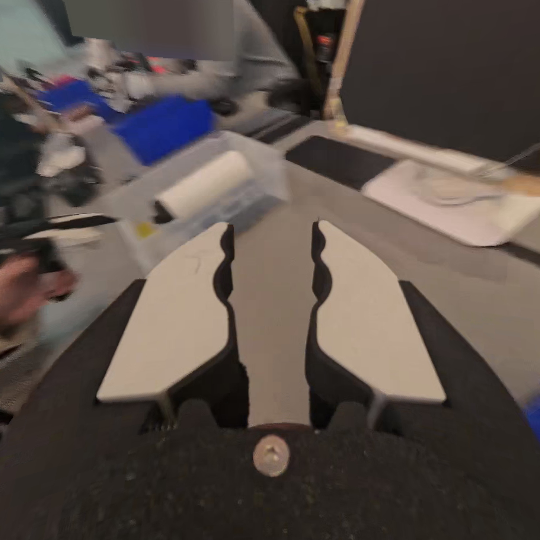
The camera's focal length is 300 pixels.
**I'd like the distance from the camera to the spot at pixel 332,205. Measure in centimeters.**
52.3 cm

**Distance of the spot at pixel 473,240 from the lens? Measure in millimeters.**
388 mm

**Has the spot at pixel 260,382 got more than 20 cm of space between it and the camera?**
Yep

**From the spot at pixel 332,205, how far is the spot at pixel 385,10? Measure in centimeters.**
27.6 cm

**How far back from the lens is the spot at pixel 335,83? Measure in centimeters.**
42.2 cm

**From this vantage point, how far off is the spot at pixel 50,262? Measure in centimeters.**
42.2 cm

